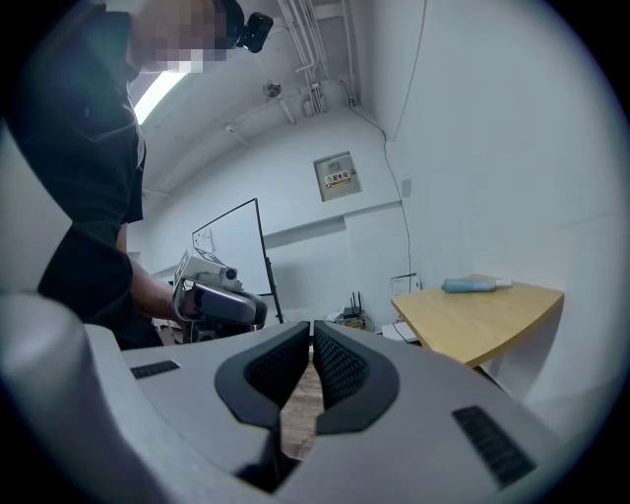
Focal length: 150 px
In this photo, of the spot at pixel (319, 175) and the spot at pixel (410, 337), the more distant one is the spot at pixel (319, 175).
In this photo, of the spot at pixel (286, 301) and the spot at pixel (433, 210), the more distant one is the spot at pixel (286, 301).
In this photo, of the spot at pixel (236, 198) and the spot at pixel (402, 154), the more distant one is the spot at pixel (236, 198).
The camera sees the spot at pixel (364, 175) at a depth of 1.53 m.
Taking depth into account, the spot at pixel (364, 175) and the spot at pixel (236, 198) are 1.73 m apart.
The Euclidean distance from the spot at pixel (410, 337) to the spot at pixel (402, 154) measures 1.76 m.
The distance of the spot at pixel (286, 301) from the spot at pixel (433, 210) is about 1.88 m.
